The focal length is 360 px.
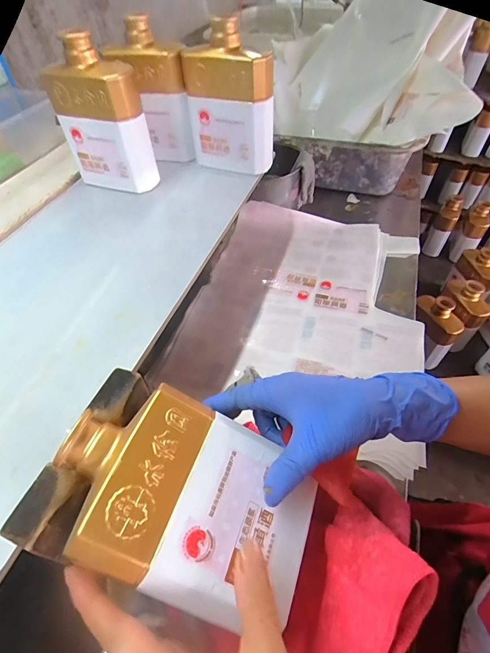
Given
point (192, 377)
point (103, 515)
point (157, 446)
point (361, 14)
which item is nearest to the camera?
point (103, 515)

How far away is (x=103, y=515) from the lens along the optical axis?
19.6cm

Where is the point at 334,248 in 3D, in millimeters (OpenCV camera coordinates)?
(144, -125, 571)

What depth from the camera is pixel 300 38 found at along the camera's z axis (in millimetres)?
934

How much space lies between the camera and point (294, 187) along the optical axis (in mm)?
602

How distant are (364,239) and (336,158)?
7.13 inches

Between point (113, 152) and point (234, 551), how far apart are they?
0.45m

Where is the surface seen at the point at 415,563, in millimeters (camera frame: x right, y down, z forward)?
(106, 147, 221)

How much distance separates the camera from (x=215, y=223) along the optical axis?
596mm

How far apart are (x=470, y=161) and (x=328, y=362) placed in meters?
1.20

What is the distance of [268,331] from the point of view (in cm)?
46.0

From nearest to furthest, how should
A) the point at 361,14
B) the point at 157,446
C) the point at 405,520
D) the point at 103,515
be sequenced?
the point at 103,515 → the point at 157,446 → the point at 405,520 → the point at 361,14

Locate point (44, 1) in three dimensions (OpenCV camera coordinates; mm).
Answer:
(-368, -598, 653)

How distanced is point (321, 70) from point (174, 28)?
23.56 inches

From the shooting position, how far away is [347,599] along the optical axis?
23.5 centimetres

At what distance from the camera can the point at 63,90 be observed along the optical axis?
1.341 ft

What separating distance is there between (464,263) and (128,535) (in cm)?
95.4

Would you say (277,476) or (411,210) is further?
(411,210)

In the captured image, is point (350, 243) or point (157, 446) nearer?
point (157, 446)

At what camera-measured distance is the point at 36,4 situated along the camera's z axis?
0.64m

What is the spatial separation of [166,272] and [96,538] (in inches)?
20.03

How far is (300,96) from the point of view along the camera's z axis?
0.78 meters
